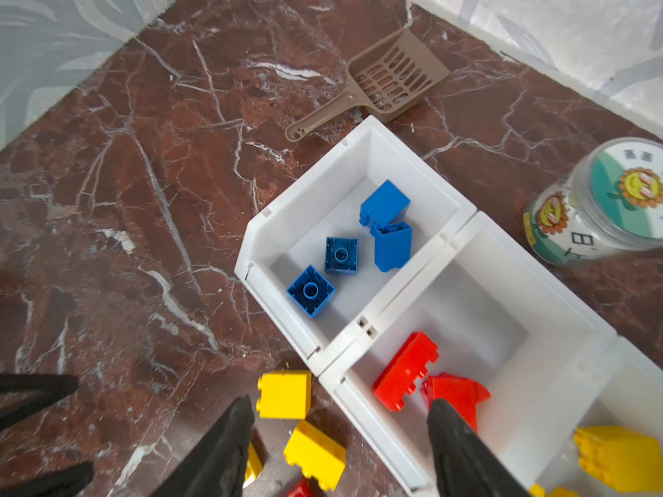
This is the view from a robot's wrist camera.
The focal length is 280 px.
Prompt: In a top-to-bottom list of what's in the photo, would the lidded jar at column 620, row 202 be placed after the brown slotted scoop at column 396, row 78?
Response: yes

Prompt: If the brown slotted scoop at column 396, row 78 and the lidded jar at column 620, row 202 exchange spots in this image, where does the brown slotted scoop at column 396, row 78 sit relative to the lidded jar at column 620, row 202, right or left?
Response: right

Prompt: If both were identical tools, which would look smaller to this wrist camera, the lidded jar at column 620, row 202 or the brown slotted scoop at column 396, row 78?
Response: the brown slotted scoop

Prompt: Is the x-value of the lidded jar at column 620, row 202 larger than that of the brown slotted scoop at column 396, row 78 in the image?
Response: yes

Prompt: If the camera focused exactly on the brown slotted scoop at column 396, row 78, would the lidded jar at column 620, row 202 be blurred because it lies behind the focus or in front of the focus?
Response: in front of the focus

